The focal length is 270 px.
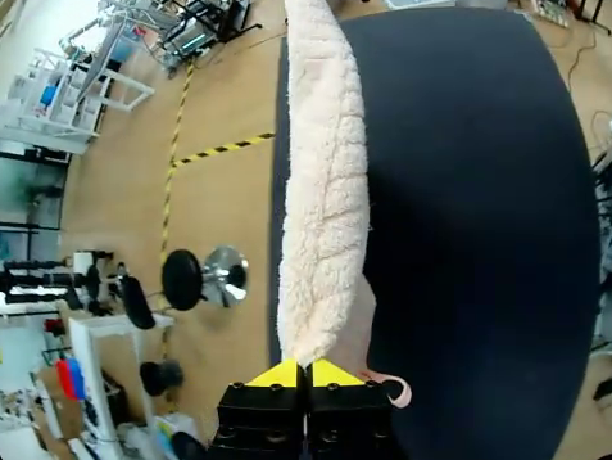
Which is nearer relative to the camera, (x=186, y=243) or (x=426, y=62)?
(x=426, y=62)

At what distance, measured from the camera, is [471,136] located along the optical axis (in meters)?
0.407

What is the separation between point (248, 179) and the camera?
1.459 metres

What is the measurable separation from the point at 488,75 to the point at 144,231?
85.37 inches

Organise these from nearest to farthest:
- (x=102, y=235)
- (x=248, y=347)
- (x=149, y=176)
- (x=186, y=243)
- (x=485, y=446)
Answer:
1. (x=485, y=446)
2. (x=248, y=347)
3. (x=186, y=243)
4. (x=149, y=176)
5. (x=102, y=235)

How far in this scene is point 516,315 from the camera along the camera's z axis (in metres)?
0.344

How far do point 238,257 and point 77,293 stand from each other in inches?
68.64

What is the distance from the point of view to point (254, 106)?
1.498 metres

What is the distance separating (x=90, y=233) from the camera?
2.289 meters

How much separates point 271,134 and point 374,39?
99.4 cm

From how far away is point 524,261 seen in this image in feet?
1.149

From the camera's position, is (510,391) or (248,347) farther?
(248,347)

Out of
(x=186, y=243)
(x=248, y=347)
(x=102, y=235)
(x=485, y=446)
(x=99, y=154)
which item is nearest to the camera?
(x=485, y=446)

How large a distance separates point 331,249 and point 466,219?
0.363m

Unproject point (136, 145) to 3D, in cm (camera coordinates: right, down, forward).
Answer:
(-150.1, -78.6, 201.6)

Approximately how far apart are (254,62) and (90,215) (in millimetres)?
2370

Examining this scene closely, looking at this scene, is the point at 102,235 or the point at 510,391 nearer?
the point at 510,391

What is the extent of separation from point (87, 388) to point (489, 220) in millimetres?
1912

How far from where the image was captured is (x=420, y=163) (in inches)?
17.49

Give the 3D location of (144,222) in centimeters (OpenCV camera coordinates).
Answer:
(-123.8, -7.6, 183.0)

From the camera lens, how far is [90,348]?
99.2 cm

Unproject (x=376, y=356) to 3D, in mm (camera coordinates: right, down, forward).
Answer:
(127, 223, 436)

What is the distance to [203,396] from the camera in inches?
56.96
